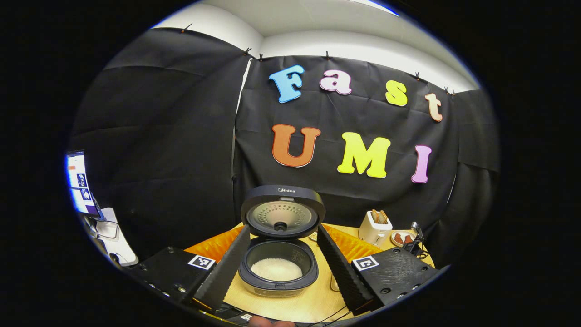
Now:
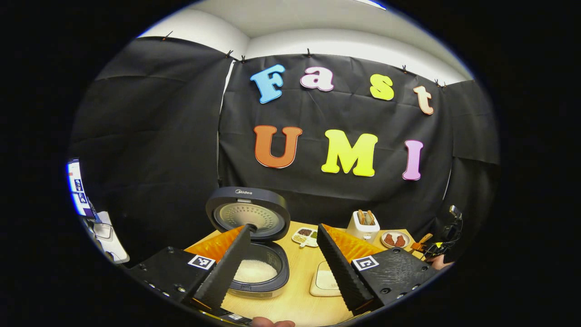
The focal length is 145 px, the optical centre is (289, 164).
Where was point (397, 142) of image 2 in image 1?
[408, 147]
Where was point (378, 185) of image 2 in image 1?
[389, 186]
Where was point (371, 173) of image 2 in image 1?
[383, 175]
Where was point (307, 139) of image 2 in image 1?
[325, 140]
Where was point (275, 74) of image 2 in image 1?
[294, 75]
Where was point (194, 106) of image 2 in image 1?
[212, 102]
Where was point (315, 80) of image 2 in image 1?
[334, 83]
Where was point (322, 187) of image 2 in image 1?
[337, 187]
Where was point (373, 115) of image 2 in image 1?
[387, 119]
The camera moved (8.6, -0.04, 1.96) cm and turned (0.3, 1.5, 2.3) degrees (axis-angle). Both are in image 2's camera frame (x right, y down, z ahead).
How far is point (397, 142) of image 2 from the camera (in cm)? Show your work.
Match in image 1: (408, 147)
Lens distortion: too large to triangulate
Depth ≈ 73.0 cm
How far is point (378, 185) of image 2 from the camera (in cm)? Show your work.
Match in image 1: (389, 186)
Lens distortion: too large to triangulate
Depth ≈ 77.1 cm
